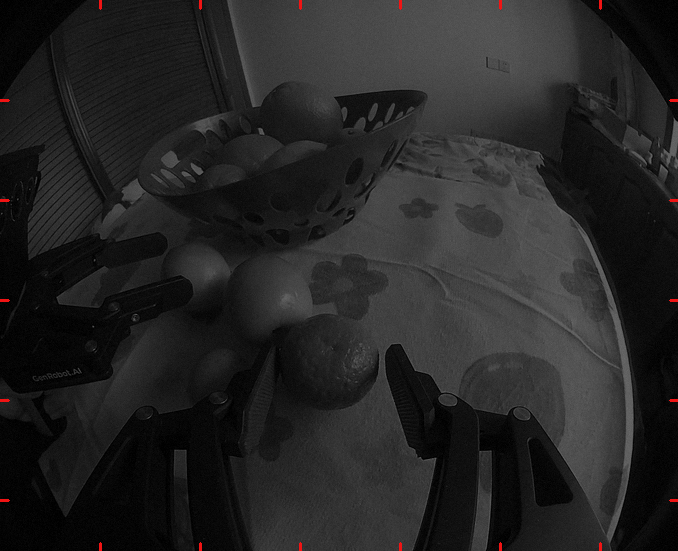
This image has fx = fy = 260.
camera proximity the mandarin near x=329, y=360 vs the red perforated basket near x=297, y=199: the mandarin
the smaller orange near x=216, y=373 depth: 112 mm
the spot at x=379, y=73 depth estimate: 1406 mm
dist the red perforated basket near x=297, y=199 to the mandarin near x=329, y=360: 85 mm
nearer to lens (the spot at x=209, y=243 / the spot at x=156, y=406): the spot at x=156, y=406
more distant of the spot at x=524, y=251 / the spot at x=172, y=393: the spot at x=524, y=251
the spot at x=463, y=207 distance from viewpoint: 221 mm
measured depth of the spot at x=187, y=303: 152 mm
